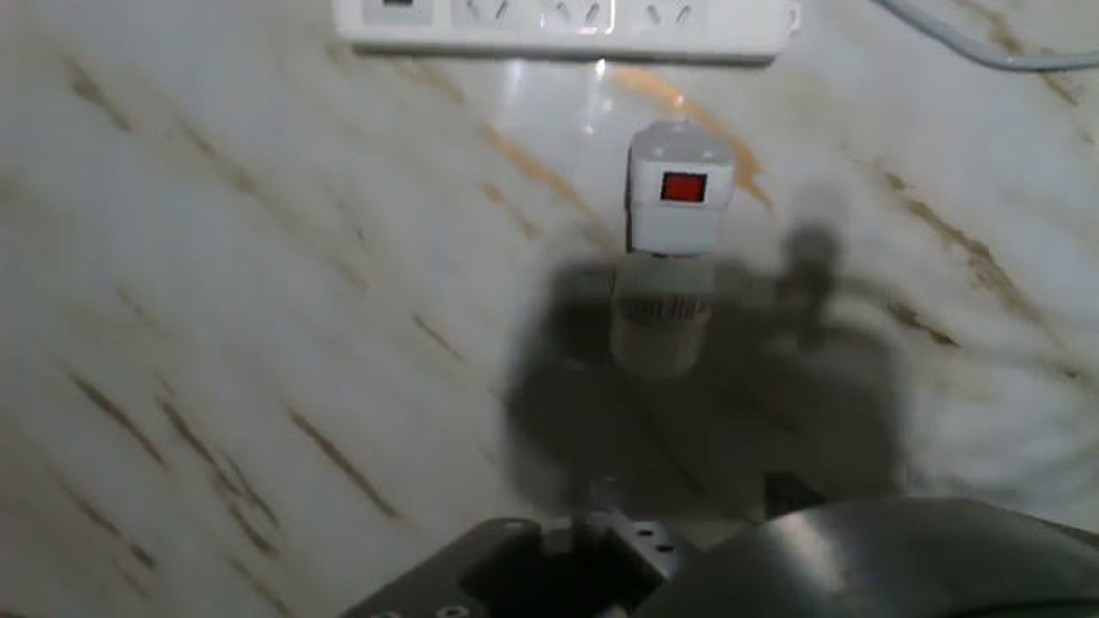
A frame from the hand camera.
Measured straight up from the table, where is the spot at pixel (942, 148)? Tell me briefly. Measured up from the table, the spot at pixel (942, 148) is at 0.0 cm.
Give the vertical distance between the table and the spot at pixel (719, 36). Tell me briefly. Relative to the table, the height of the spot at pixel (719, 36) is 3.0 cm.
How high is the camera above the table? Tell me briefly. The lens's height over the table is 41.2 cm.
